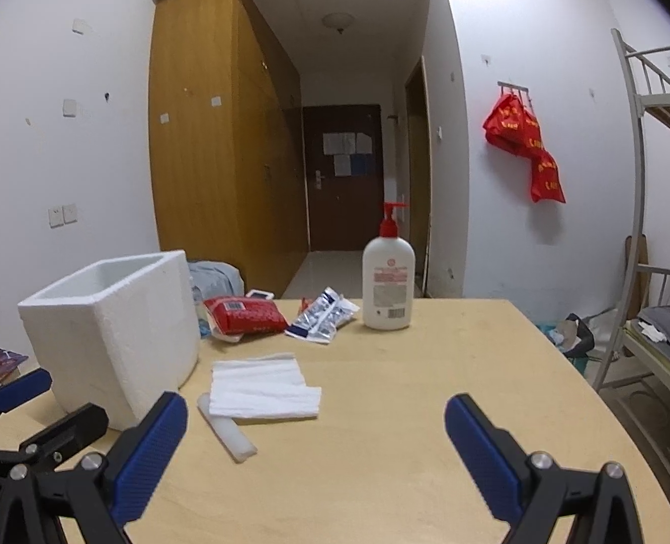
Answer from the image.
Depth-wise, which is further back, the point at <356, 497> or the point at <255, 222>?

point at <255, 222>

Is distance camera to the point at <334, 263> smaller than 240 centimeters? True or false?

false

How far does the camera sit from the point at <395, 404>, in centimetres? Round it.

31

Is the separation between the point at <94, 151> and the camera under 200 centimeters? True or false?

true

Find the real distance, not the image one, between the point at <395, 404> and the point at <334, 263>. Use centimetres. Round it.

345

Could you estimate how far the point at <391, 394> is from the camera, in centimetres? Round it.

33

